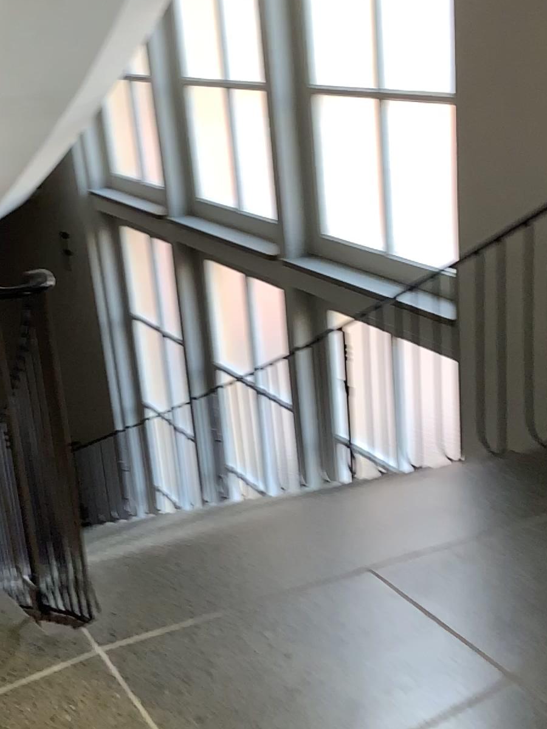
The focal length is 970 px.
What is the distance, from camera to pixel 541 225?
3.73m

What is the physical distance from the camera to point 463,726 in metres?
2.08

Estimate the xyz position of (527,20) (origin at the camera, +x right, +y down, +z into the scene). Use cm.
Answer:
(93, -127, 352)

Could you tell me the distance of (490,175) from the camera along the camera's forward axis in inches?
153

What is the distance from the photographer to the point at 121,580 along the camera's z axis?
2680 millimetres

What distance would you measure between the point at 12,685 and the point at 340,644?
779 mm

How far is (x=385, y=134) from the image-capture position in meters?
4.80

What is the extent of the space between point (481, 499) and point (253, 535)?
696mm

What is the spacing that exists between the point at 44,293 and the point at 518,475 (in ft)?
5.23

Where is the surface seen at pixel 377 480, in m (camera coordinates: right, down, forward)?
(0.33, 0.37, 3.16)

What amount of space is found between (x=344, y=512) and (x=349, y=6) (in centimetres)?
287

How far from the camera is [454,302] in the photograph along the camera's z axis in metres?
4.33

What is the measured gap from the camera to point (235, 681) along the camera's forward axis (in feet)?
7.47

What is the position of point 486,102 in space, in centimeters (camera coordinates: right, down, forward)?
(84, -104, 380)

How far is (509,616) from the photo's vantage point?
7.89 ft

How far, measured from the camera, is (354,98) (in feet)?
16.1
